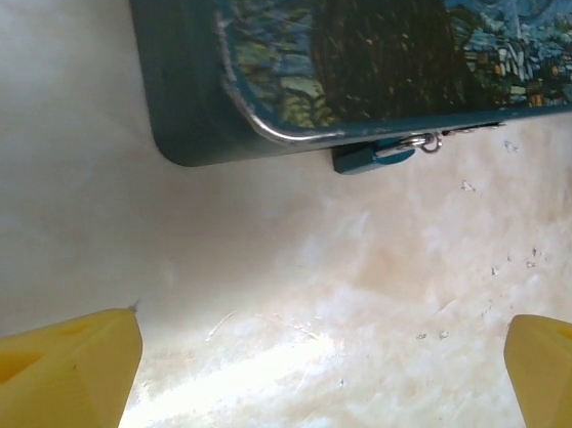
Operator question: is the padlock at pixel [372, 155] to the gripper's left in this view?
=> no
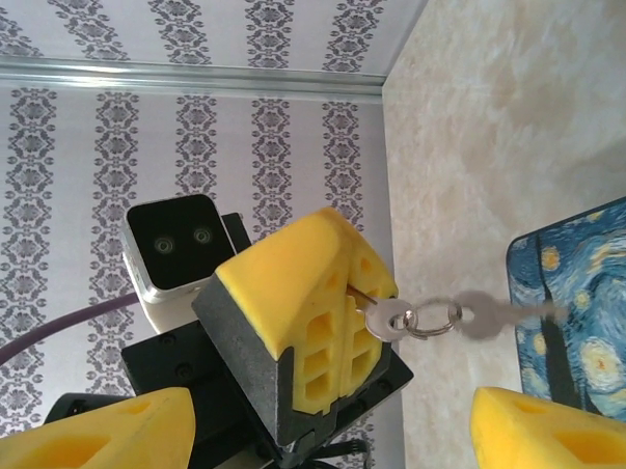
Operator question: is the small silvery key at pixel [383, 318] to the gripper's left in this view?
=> no
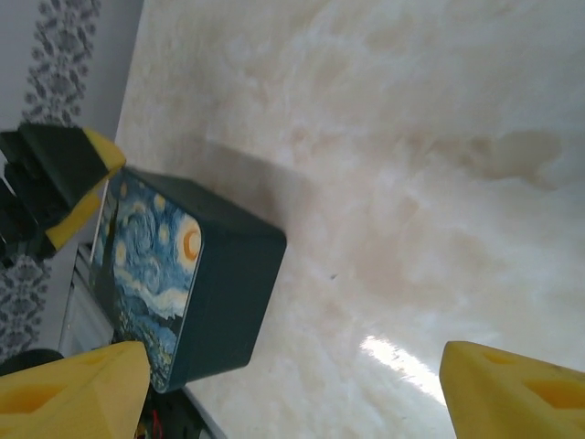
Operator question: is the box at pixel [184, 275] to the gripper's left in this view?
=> yes
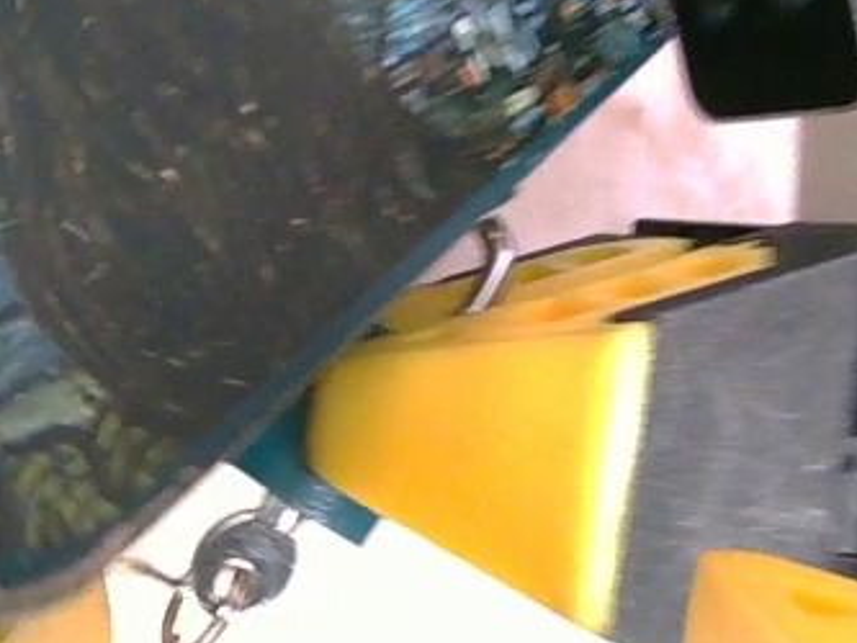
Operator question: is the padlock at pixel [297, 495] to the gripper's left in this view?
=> yes
